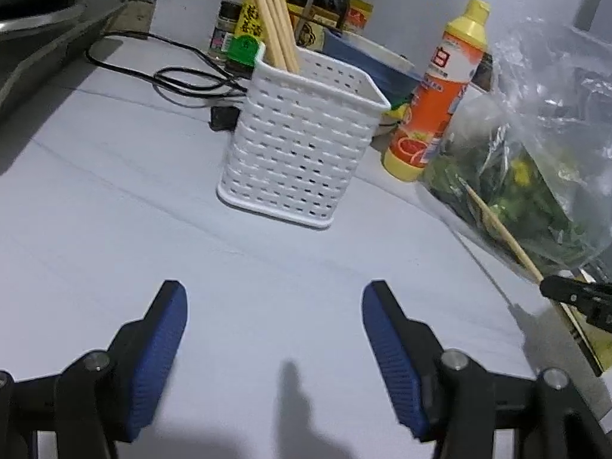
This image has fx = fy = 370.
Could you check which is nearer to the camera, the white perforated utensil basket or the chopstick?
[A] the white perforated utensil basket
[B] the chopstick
[A] the white perforated utensil basket
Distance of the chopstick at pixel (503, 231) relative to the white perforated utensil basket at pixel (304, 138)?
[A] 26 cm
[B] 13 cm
[A] 26 cm
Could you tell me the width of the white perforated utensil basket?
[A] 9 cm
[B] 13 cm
[A] 9 cm
